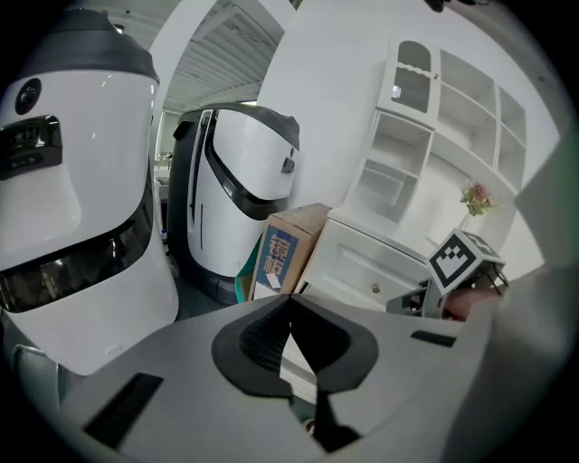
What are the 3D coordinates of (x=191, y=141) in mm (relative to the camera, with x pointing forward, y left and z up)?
(487, 448, 413)

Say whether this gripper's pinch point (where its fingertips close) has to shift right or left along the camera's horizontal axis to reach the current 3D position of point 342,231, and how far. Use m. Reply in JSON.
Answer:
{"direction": "right", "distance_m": 0.130}

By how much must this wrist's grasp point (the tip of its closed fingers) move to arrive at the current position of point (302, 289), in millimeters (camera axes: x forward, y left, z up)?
(343, -42, -154)

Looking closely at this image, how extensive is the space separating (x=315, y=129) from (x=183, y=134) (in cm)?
82.0

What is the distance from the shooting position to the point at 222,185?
0.509 m

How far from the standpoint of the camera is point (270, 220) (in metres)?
0.417

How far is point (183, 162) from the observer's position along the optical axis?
534mm

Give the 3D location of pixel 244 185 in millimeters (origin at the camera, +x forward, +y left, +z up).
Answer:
(519, 175, 180)

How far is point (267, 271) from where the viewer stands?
1.556 feet

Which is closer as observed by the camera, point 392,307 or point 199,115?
point 392,307

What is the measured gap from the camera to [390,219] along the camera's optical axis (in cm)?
69.2

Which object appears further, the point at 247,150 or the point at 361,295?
the point at 247,150

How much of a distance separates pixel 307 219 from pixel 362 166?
40.0 cm

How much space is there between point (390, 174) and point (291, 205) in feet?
2.307

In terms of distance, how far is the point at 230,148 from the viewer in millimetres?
466

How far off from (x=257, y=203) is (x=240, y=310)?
54.1 centimetres

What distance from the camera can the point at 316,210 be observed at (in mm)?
641

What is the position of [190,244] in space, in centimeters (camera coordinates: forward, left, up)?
(64.8, 53.0, -7.6)

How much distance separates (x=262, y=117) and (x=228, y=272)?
725 mm

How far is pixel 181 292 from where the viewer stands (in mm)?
707

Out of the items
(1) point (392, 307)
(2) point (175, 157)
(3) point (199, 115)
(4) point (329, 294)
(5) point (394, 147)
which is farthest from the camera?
(5) point (394, 147)

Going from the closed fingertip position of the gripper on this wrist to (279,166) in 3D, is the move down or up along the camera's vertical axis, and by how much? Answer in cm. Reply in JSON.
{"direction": "up", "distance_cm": 34.5}

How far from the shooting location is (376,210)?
0.771 metres

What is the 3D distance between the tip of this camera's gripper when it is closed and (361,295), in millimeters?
340

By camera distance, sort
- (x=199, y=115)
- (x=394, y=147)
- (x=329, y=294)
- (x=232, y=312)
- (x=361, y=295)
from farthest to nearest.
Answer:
(x=394, y=147) > (x=199, y=115) > (x=329, y=294) > (x=361, y=295) > (x=232, y=312)

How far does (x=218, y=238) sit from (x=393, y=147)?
1.104 meters

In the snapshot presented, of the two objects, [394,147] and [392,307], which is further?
[394,147]
